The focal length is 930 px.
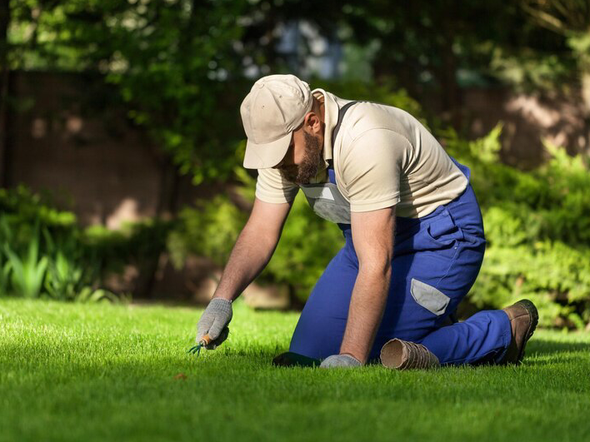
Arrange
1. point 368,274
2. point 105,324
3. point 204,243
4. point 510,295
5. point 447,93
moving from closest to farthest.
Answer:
point 368,274 < point 105,324 < point 510,295 < point 204,243 < point 447,93

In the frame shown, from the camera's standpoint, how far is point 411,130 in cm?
421

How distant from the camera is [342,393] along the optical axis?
323 cm

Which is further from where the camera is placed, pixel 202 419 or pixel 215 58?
pixel 215 58

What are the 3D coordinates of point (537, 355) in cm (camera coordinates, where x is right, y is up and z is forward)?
(130, -73, 504)

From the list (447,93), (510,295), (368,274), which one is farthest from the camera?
(447,93)

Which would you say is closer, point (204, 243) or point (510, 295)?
point (510, 295)

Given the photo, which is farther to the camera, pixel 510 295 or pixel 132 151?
pixel 132 151

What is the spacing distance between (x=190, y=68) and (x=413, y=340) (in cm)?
706

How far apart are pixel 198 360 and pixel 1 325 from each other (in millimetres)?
1400

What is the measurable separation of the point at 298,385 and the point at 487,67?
1109 cm

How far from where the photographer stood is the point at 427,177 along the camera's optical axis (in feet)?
14.0

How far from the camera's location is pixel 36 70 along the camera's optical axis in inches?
466

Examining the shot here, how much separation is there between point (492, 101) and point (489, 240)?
461cm

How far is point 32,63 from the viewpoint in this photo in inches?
599

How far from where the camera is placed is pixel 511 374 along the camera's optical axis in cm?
400

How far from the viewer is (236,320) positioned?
22.9ft

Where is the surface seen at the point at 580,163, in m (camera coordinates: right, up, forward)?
(2.45, 0.49, 8.04)

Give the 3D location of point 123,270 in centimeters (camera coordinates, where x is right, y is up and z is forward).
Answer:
(-200, -57, 1091)

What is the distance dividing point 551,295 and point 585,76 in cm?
468

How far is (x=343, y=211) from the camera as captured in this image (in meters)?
4.34

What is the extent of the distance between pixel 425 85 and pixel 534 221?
224 inches

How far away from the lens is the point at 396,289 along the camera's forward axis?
14.3 ft
